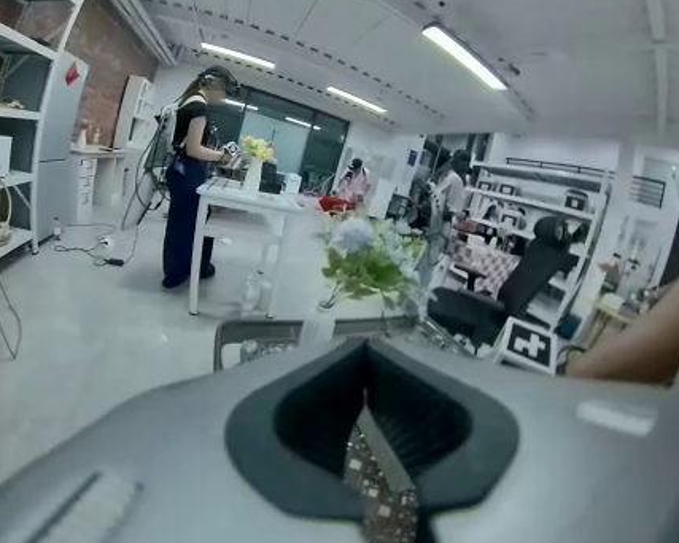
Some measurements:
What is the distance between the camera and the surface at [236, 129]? Approximately 159.9 inches
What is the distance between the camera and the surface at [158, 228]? Approximately 93.7 inches
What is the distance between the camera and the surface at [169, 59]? Approximately 107.0 inches
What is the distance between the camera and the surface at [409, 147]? Approximately 175.4 inches
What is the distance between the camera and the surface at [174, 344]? Approximately 47.5 inches
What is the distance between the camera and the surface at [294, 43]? Approximately 98.6 inches
